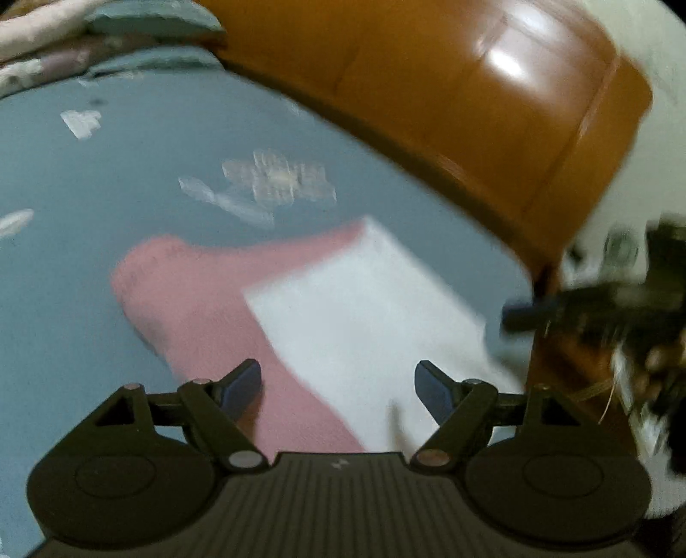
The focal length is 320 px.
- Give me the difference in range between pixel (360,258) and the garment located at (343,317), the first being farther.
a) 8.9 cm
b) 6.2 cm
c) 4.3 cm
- c)
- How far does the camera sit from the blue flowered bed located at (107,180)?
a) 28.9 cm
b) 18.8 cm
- a)
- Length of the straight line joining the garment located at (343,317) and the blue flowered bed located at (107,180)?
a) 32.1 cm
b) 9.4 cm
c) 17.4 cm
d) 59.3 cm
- a)
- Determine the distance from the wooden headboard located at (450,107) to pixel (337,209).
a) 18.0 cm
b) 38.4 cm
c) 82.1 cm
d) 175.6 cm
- b)
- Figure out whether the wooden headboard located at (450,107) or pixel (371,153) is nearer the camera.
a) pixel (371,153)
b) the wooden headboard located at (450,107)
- b)
